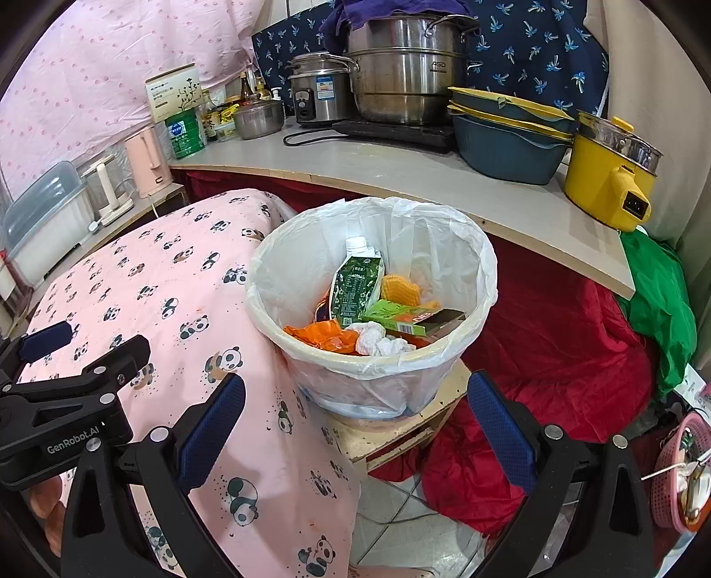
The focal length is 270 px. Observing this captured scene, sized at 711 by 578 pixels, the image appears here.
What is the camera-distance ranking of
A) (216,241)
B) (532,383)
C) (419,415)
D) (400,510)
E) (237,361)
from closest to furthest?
(237,361)
(216,241)
(419,415)
(532,383)
(400,510)

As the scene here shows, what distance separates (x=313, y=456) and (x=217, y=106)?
129.4cm

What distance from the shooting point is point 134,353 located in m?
0.112

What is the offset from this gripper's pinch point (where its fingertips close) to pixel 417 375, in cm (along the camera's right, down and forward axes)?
(4.8, 2.5, 8.4)

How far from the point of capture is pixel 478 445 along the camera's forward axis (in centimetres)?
58.0

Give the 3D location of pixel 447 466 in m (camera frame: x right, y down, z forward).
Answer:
(0.241, 0.450, 0.615)

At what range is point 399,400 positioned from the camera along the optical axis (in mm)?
249

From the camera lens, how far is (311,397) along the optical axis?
0.917ft

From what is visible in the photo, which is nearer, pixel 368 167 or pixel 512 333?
pixel 368 167

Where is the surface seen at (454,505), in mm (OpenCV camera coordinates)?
(262, 558, 558)

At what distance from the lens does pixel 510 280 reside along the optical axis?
41.3 centimetres

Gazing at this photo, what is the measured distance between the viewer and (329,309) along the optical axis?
38.6 centimetres

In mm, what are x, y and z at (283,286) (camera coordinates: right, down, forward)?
(-89, -15, 322)

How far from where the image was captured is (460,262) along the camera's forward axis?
302 mm

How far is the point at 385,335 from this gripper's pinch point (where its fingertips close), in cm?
17.5

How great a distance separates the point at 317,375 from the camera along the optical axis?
22.9 cm

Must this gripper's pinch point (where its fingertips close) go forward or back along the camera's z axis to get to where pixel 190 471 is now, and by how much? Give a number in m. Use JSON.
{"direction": "back", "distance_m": 0.071}

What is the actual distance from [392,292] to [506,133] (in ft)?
0.988

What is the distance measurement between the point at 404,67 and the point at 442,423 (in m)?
0.782

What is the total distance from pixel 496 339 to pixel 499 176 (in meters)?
0.317

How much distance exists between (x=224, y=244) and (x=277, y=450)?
27.4cm

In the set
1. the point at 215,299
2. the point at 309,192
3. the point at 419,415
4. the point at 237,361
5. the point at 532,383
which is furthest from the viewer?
the point at 532,383

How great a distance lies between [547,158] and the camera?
0.318 m

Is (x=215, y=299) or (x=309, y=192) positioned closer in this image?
(x=215, y=299)

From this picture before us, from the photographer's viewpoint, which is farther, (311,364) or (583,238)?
(583,238)

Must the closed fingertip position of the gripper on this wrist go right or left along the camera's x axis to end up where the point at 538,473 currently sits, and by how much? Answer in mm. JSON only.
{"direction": "right", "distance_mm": 49}

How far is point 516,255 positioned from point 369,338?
27.5 cm
